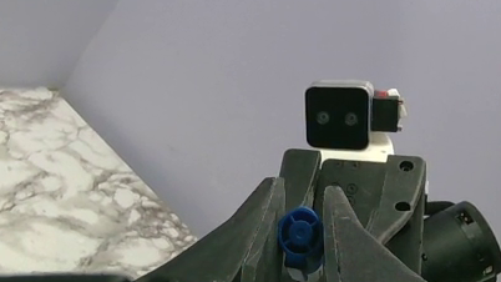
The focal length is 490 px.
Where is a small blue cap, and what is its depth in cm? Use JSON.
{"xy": [300, 242], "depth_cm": 12.8}
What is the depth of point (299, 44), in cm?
82.3
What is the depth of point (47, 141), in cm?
79.6
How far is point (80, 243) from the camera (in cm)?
67.1
